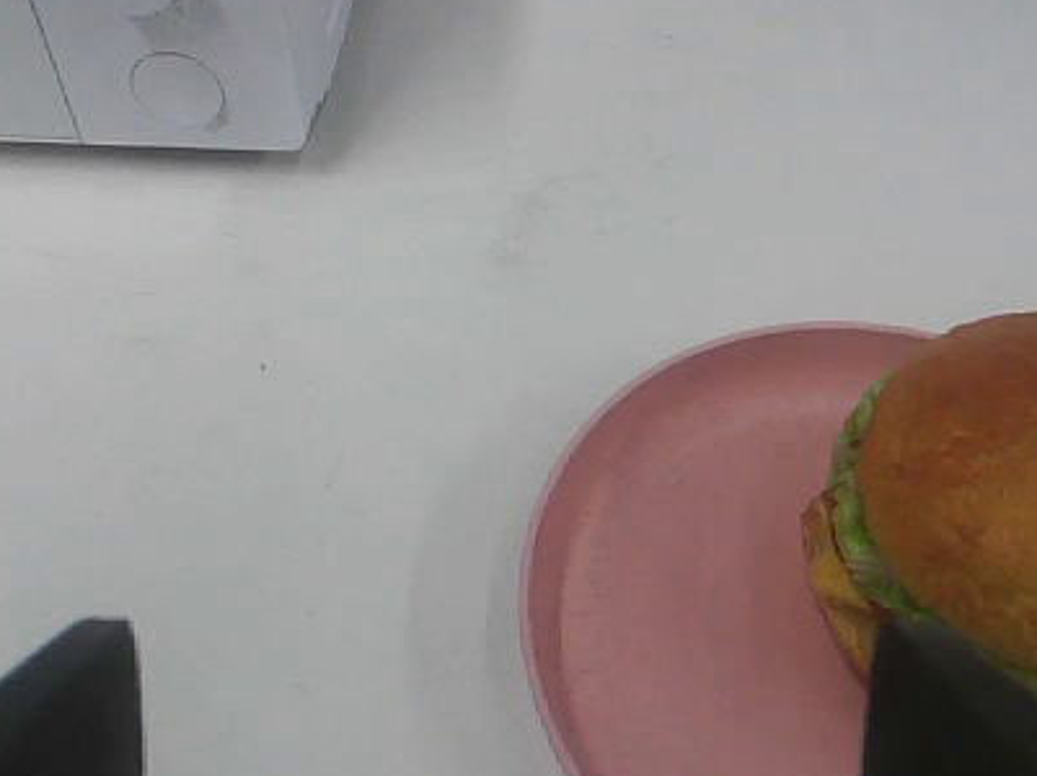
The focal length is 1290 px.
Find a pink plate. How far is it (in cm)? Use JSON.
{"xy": [699, 694], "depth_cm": 37.2}
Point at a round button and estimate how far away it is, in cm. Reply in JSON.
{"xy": [177, 86], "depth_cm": 50.2}
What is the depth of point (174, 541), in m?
0.418
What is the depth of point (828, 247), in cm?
50.2
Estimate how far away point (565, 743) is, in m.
0.348
